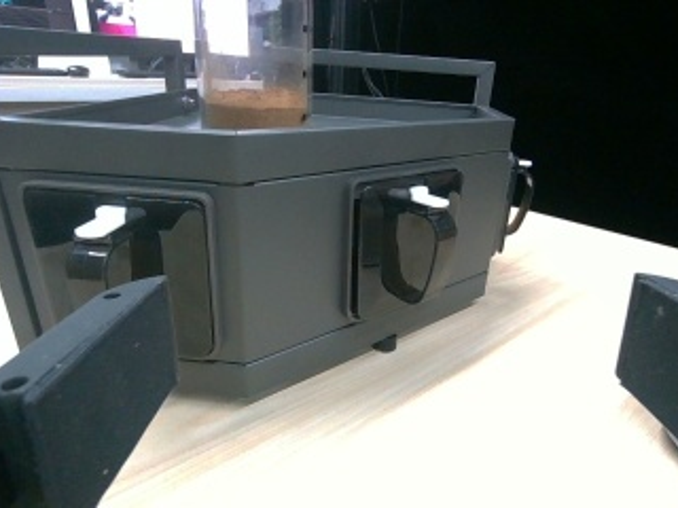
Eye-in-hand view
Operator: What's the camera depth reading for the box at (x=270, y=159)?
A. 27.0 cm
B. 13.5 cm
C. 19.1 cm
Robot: C
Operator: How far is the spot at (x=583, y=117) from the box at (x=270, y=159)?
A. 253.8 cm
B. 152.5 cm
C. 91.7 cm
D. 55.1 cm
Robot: C
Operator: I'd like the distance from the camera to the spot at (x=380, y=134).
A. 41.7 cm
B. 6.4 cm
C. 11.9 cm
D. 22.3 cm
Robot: D
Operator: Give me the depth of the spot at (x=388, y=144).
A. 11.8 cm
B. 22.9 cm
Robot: B
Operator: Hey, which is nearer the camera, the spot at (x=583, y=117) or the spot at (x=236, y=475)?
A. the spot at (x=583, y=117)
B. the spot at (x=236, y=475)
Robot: B
